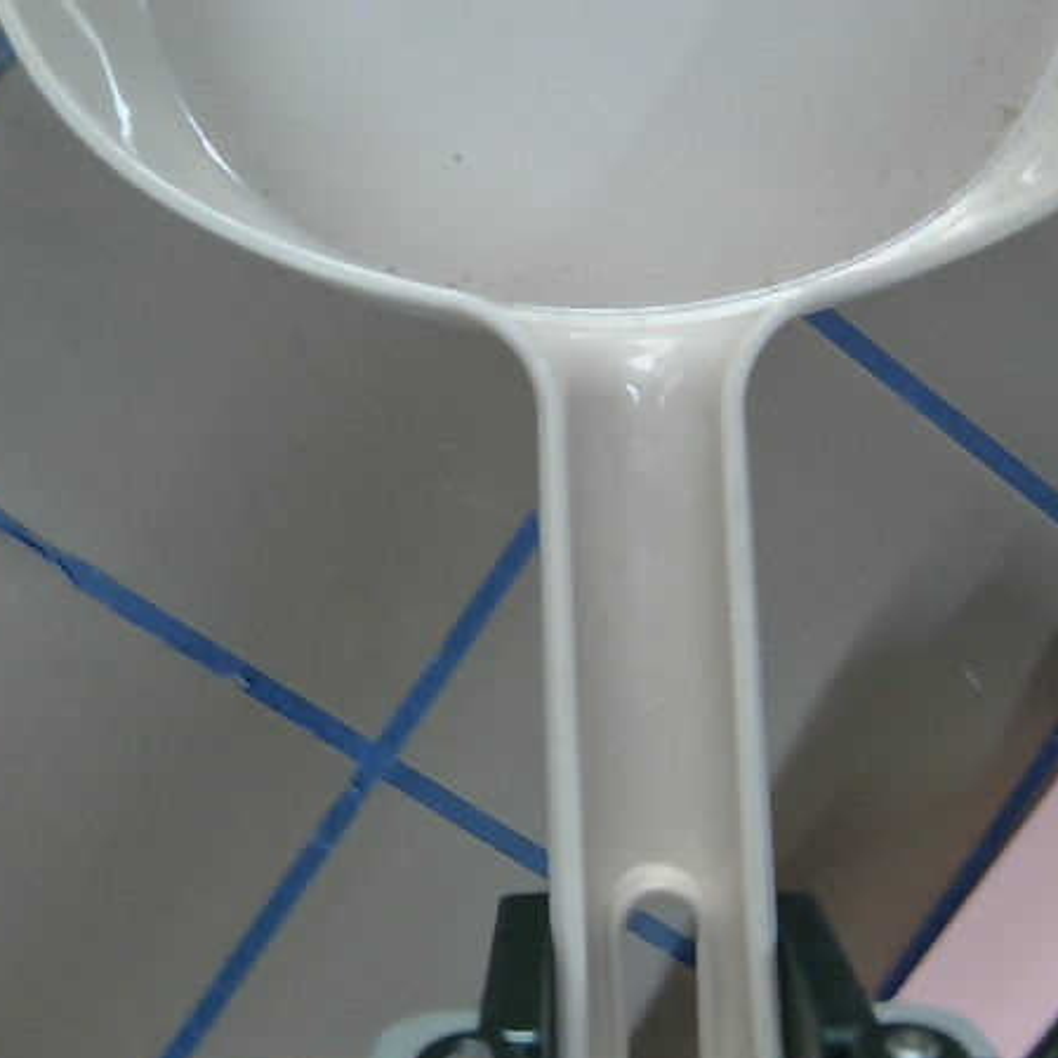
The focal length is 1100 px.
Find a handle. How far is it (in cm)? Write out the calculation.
Position in the image: (656, 731)
Edges: (549, 732), (759, 724)
Span in pixels = √((759 - 549)² + (732 - 724)²) = 210 px
Real span ≈ 2.8 cm
Distance from the camera = focal length · real span / span in pixels = 1100 · 2.8 / 210 = 14.7 cm
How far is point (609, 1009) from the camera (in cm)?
12.4
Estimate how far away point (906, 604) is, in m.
0.428
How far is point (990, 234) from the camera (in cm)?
17.8
